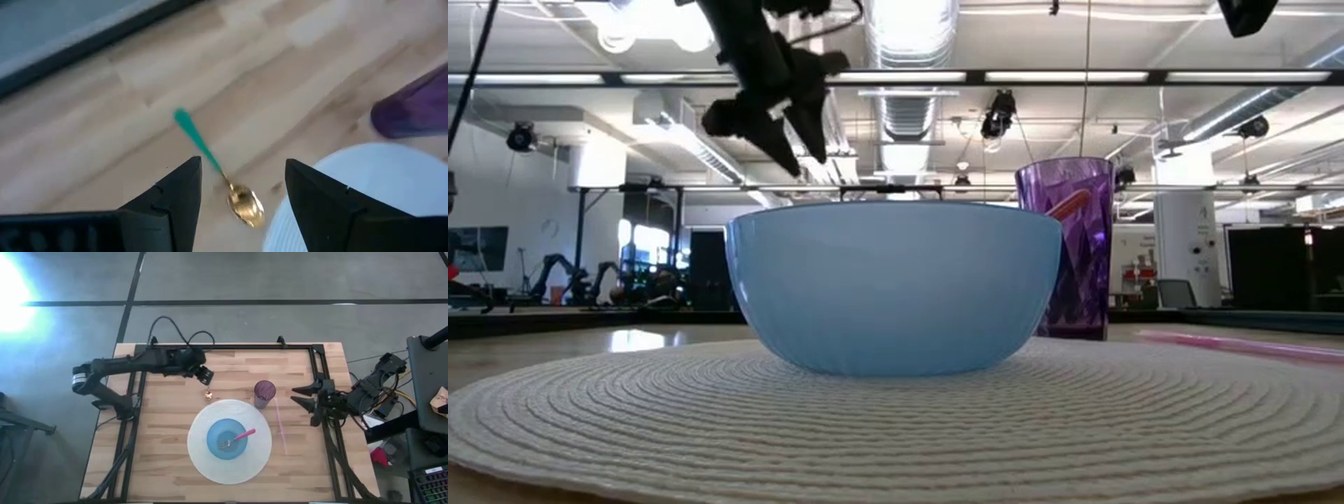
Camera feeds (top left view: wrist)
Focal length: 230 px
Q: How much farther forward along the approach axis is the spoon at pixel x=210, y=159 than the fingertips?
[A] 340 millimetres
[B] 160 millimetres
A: B
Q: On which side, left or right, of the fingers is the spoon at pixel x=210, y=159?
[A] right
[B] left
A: B
